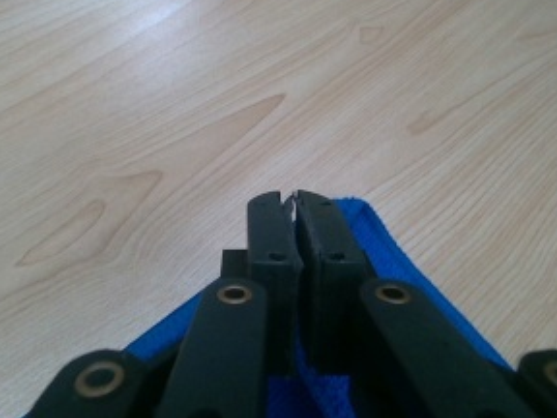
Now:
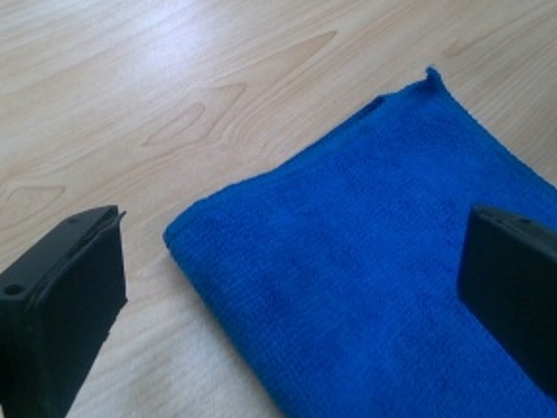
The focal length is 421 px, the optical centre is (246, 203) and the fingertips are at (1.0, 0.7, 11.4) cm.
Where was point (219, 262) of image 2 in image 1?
out of view
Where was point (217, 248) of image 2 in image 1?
out of view
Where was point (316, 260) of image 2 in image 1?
out of view
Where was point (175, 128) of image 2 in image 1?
[61, 239]
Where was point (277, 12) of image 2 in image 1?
[215, 66]
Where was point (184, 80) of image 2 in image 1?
[85, 165]
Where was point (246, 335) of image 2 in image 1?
out of view
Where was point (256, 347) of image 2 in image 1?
out of view
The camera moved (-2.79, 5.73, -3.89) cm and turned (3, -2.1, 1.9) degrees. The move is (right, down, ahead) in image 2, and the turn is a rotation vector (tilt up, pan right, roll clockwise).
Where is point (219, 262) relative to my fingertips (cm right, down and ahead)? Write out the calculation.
Match in image 1: out of view, so can't triangulate
Depth ≈ 14.2 cm
Right of the camera = (x - centre x) × depth / focal length = (219 - 246) × 14.2 / 421 = -0.9 cm
Down from the camera = (y - centre y) × depth / focal length = (262 - 203) × 14.2 / 421 = 2.0 cm
Offset = (right, down, depth) - fingertips = (-0.9, 2.0, 14.2) - (1.0, 0.7, 11.4) = (-1.9, 1.3, 2.8) cm
Between the fingers? no
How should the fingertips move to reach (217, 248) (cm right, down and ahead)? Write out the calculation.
Match in image 1: out of view, so can't triangulate
Depth ≈ 14.4 cm
Right of the camera = (x - centre x) × depth / focal length = (217 - 246) × 14.4 / 421 = -1.0 cm
Down from the camera = (y - centre y) × depth / focal length = (248 - 203) × 14.4 / 421 = 1.5 cm
Offset = (right, down, depth) - fingertips = (-1.0, 1.5, 14.4) - (1.0, 0.7, 11.4) = (-2.0, 0.8, 3.0) cm
Between the fingers? no
